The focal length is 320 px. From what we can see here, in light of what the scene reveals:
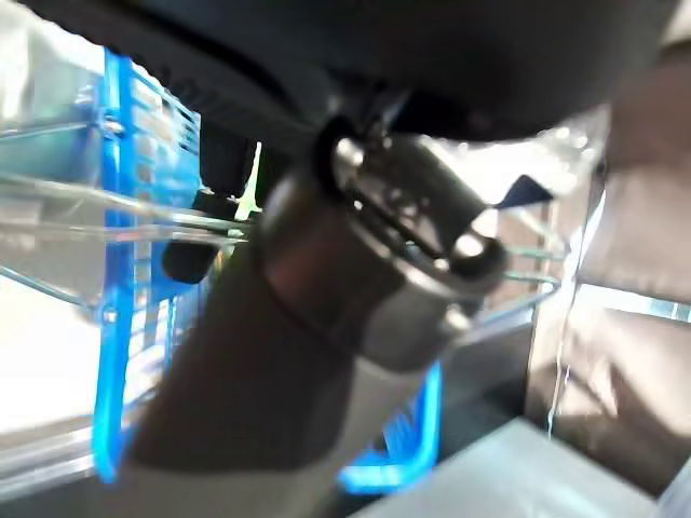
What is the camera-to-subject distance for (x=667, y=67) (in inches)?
25.25

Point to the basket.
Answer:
[120, 216]

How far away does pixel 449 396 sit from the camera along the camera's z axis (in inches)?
28.40

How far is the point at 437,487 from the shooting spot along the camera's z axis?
0.65 m

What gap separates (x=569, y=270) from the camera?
0.87 m

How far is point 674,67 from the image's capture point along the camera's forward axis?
63.3cm

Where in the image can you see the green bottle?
[249, 185]

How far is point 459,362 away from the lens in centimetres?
71.2

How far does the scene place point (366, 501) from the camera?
58.5 cm
